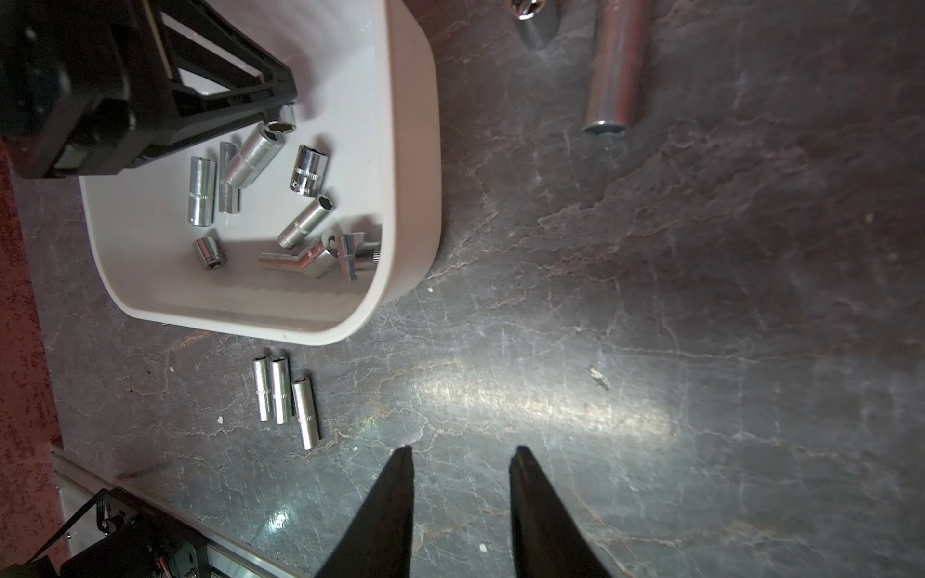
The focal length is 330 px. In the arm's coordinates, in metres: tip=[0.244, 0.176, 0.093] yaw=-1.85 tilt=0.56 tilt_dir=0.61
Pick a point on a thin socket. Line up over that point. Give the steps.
Thin socket: at (306, 416)
Going straight down, the gripper lands at: (530, 368)
Error right in the image ≈ -0.159 m
Error up in the image ≈ -0.057 m
Image right, in the arm's axes = (cos(yaw), sin(yaw)) = (cos(-1.85), sin(-1.85)) = (-0.276, -0.961)
Image up, in the arm's axes = (-sin(yaw), cos(yaw)) = (0.961, -0.276)
Move = error right * image right + error up * image up = -0.159 * (-0.276, -0.961) + (-0.057) * (0.961, -0.276) = (-0.011, 0.169) m
New position = tip + move = (0.244, 0.176) + (-0.011, 0.169) = (0.233, 0.345) m
Length of the move = sqrt((-0.011)^2 + 0.169^2) = 0.169 m
Lined up to begin with (within 0.02 m)? 0.169 >= 0.02, so no
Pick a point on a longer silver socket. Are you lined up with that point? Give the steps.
Longer silver socket: at (200, 209)
Going straight down, the gripper lands at: (530, 368)
Error right in the image ≈ -0.257 m
Error up in the image ≈ 0.084 m
Image right, in the arm's axes = (cos(yaw), sin(yaw)) = (cos(-1.85), sin(-1.85)) = (-0.276, -0.961)
Image up, in the arm's axes = (-sin(yaw), cos(yaw)) = (0.961, -0.276)
Move = error right * image right + error up * image up = -0.257 * (-0.276, -0.961) + 0.084 * (0.961, -0.276) = (0.152, 0.224) m
New position = tip + move = (0.244, 0.176) + (0.152, 0.224) = (0.396, 0.400) m
Length of the move = sqrt(0.152^2 + 0.224^2) = 0.271 m
Lined up (within 0.02 m)? 0.271 >= 0.02, so no
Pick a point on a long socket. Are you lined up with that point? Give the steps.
Long socket: at (281, 364)
Going straight down, the gripper lands at: (530, 368)
Error right in the image ≈ -0.185 m
Error up in the image ≈ -0.024 m
Image right, in the arm's axes = (cos(yaw), sin(yaw)) = (cos(-1.85), sin(-1.85)) = (-0.276, -0.961)
Image up, in the arm's axes = (-sin(yaw), cos(yaw)) = (0.961, -0.276)
Move = error right * image right + error up * image up = -0.185 * (-0.276, -0.961) + (-0.024) * (0.961, -0.276) = (0.028, 0.184) m
New position = tip + move = (0.244, 0.176) + (0.028, 0.184) = (0.272, 0.360) m
Length of the move = sqrt(0.028^2 + 0.184^2) = 0.186 m
Lined up (within 0.02 m)? 0.186 >= 0.02, so no
